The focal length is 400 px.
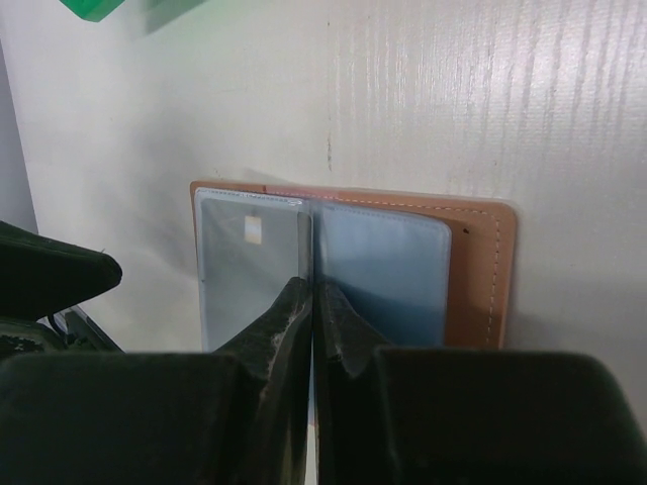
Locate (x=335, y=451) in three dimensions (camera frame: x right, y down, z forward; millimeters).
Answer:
(2, 34, 63)

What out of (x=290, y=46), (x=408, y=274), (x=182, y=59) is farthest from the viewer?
(x=182, y=59)

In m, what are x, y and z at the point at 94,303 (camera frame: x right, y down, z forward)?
(-0.238, 0.067, 0.413)

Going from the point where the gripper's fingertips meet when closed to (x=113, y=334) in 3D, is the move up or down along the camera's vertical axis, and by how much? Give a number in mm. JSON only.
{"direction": "down", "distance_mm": 73}

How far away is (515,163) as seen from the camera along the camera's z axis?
0.097m

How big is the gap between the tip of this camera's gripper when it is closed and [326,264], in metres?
0.012

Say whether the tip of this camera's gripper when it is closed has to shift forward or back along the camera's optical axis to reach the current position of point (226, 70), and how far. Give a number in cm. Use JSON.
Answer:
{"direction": "forward", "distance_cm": 2.4}

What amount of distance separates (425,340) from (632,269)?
0.056 metres

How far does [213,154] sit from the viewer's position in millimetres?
193

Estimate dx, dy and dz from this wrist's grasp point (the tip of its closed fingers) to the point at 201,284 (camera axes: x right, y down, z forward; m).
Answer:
(-0.058, 0.004, 0.052)

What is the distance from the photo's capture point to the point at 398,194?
0.122 m

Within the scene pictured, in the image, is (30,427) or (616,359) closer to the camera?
(30,427)

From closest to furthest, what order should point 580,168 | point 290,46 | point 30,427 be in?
1. point 30,427
2. point 580,168
3. point 290,46

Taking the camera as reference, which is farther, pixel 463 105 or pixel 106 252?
pixel 106 252

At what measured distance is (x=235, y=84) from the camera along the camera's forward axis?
171 millimetres

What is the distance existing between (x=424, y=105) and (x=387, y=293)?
0.058 metres

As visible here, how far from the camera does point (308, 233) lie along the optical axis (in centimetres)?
14.5

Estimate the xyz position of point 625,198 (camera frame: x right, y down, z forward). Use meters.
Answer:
(0.064, -0.009, 0.083)

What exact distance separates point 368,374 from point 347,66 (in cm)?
11.6

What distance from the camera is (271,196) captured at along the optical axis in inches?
6.21

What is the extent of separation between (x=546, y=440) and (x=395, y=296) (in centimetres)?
9.6

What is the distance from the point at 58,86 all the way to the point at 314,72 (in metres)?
0.339

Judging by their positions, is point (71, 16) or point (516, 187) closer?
point (516, 187)

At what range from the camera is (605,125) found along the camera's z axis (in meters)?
0.083

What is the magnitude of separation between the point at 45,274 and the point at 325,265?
0.428ft

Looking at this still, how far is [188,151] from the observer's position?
210 millimetres

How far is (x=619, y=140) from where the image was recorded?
82 mm
